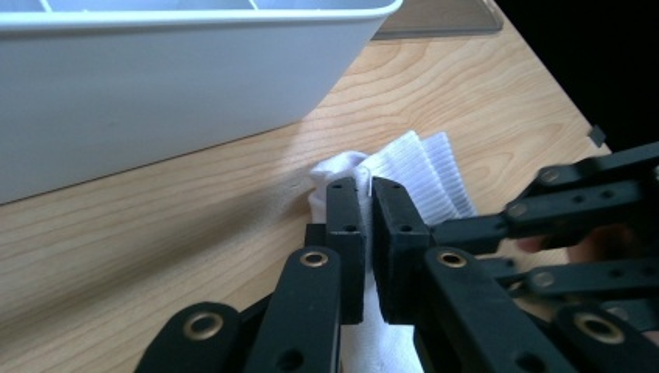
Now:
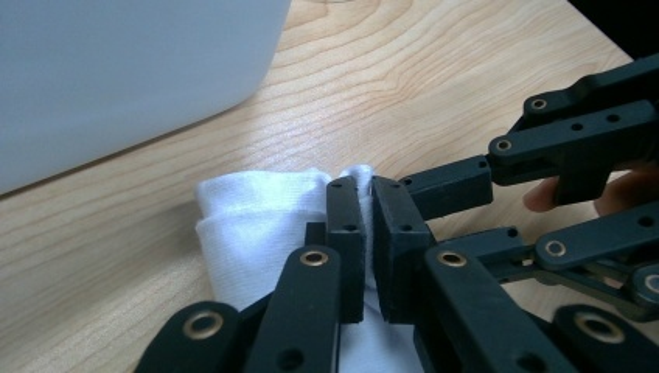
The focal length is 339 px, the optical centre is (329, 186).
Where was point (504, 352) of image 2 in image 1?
on the gripper
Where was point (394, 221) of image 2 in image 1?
on the gripper
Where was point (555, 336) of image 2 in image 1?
on the gripper
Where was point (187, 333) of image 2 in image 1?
on the gripper
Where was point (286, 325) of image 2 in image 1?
on the gripper
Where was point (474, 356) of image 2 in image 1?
on the gripper
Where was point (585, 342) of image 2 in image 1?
on the gripper
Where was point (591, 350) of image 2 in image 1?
on the gripper
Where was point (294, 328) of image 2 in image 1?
on the gripper
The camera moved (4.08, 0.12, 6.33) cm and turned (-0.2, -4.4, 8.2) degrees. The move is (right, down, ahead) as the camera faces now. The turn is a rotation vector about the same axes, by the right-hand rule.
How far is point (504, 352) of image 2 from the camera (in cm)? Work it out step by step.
In image 1: it moves with the camera, so can't triangulate
Depth: about 4.8 cm
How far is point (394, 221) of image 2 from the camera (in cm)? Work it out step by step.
In image 1: it moves with the camera, so can't triangulate
Depth: about 8.4 cm
